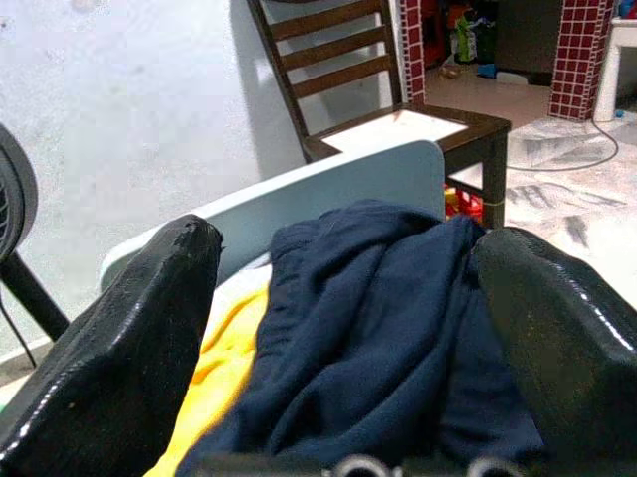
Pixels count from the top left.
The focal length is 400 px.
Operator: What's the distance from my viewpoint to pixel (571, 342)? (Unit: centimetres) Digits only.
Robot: 6.6
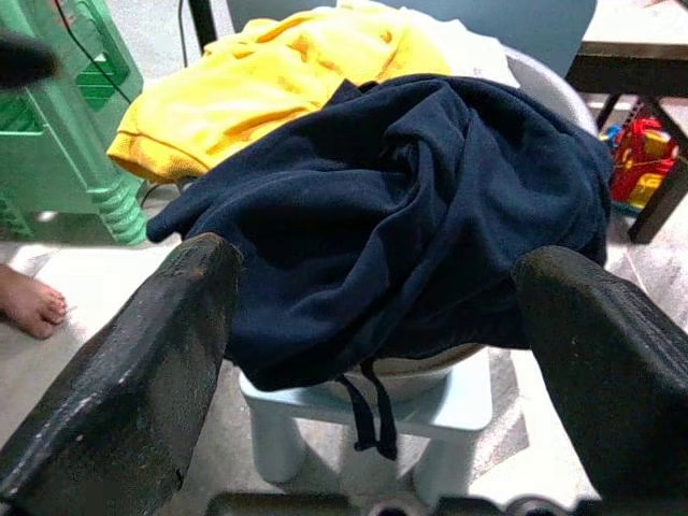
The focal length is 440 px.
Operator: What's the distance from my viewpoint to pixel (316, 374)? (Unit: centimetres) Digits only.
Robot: 23.1
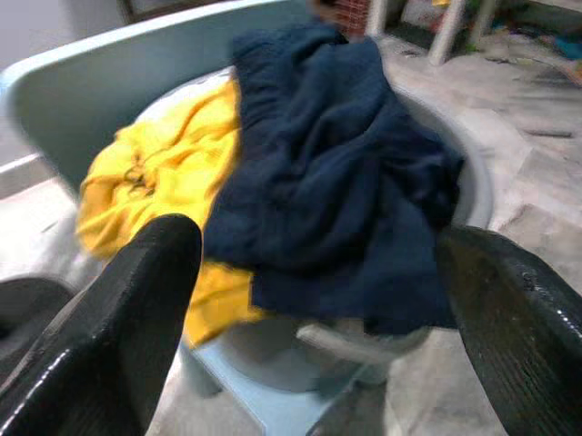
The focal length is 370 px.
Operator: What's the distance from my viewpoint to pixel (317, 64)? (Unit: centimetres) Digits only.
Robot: 25.9
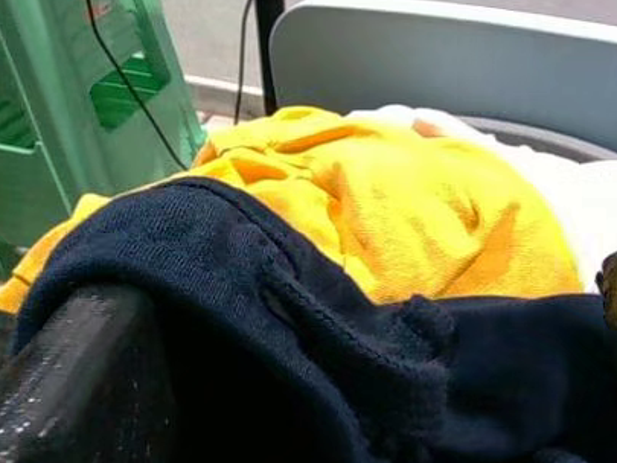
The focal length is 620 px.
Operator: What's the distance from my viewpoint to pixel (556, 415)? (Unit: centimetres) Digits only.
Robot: 12.5
